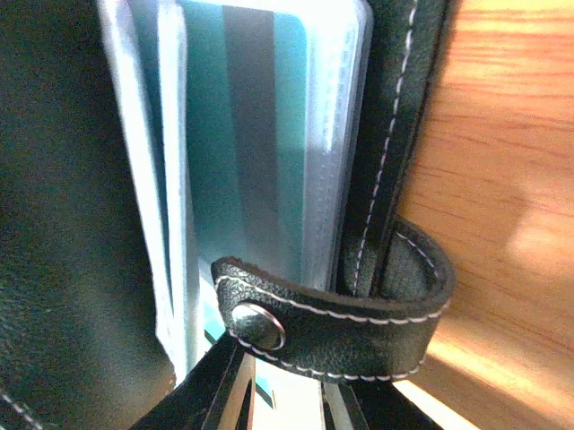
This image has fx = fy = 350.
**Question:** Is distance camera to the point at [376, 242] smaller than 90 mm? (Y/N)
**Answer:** Y.

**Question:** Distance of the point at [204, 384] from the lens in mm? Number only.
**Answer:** 61

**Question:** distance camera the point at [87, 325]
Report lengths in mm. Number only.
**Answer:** 71

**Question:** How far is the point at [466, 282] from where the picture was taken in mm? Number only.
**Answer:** 61

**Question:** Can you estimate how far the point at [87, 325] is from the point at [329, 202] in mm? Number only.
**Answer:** 55

